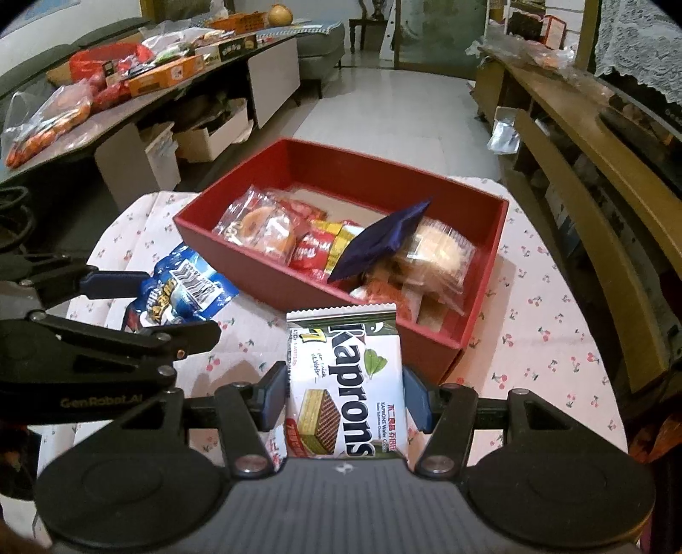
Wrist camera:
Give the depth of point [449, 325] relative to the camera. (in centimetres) 27.8 cm
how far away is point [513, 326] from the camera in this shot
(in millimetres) 279 mm
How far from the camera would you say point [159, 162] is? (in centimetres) 57.7 cm
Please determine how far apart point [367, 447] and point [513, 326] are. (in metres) 0.224 m
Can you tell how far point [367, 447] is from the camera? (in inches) 4.8 in
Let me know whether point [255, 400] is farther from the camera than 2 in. yep
